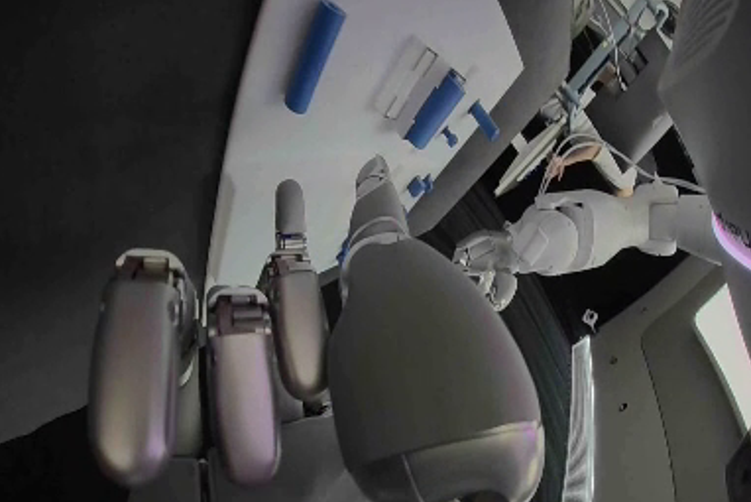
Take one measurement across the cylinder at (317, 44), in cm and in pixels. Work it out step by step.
Actual size ≈ 4.9 cm
Edges: (291, 111), (334, 5)
Size in the image = √((334 - 291)² + (111 - 5)²) = 114 px
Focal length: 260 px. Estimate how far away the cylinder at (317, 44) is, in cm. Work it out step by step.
Depth = focal length · actual size / size in the image = 260 · 4.9 / 114 = 11.2 cm
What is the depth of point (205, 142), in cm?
13.4
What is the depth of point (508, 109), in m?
0.415
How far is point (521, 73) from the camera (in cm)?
32.3
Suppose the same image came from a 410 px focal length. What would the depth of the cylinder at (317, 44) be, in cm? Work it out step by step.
Depth = focal length · actual size / size in the image = 410 · 4.9 / 114 = 17.6 cm
